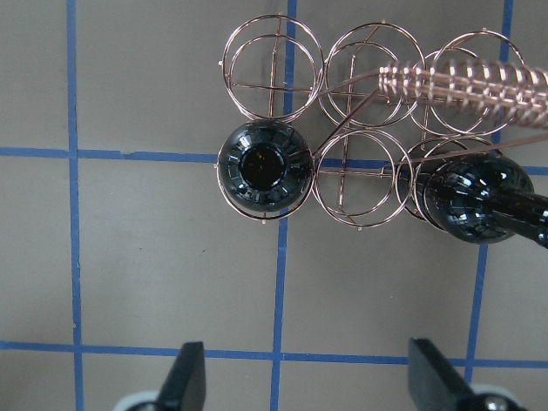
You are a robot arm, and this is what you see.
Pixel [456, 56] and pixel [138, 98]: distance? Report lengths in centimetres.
~35.8 centimetres.

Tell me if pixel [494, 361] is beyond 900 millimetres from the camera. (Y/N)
N.

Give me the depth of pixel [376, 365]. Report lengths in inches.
~19.5 inches.

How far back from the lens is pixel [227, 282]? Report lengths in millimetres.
~483 millimetres.

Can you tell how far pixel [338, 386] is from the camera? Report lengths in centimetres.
~50.0 centimetres.

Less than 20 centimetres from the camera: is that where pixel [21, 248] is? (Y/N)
N.

